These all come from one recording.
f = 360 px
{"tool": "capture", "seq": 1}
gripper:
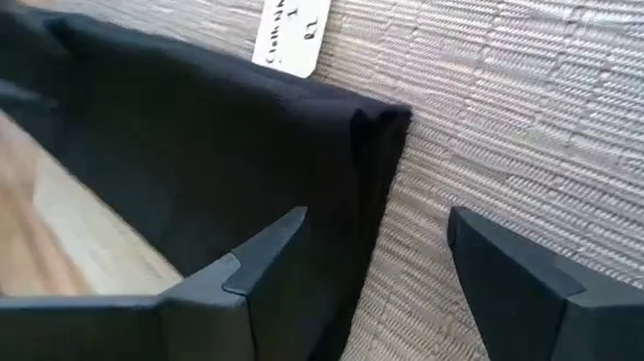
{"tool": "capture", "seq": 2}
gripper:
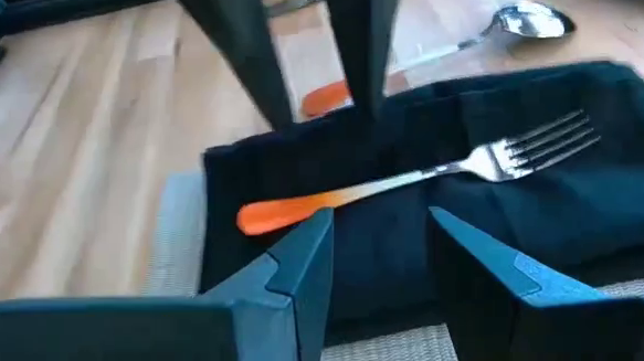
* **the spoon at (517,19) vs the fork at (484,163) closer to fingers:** fork
